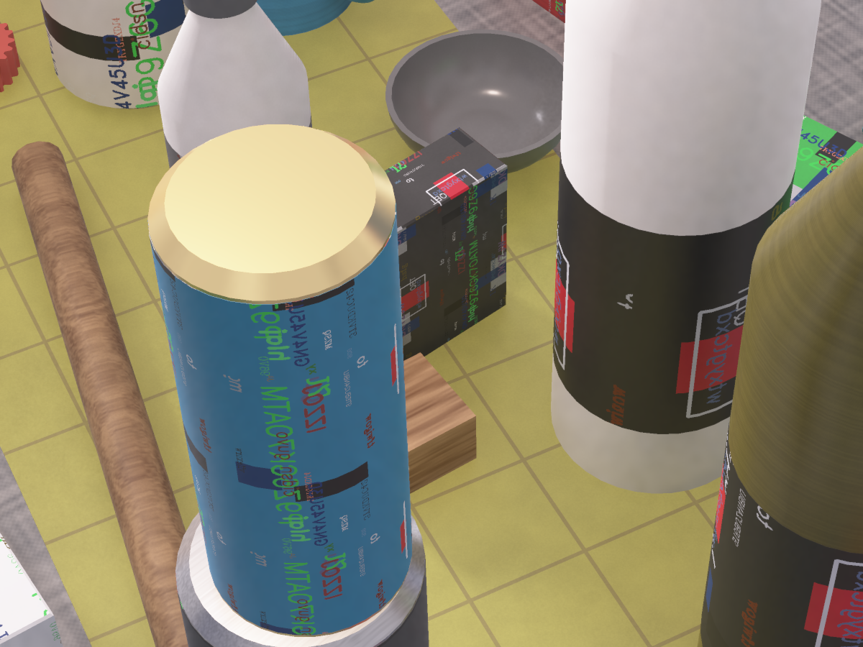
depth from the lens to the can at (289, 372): 43 centimeters.
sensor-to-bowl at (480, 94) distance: 100 centimeters.
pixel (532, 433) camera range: 87 centimeters.
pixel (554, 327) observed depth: 83 centimeters.
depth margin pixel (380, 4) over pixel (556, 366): 22 centimeters.
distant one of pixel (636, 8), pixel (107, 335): Pixel (107, 335).
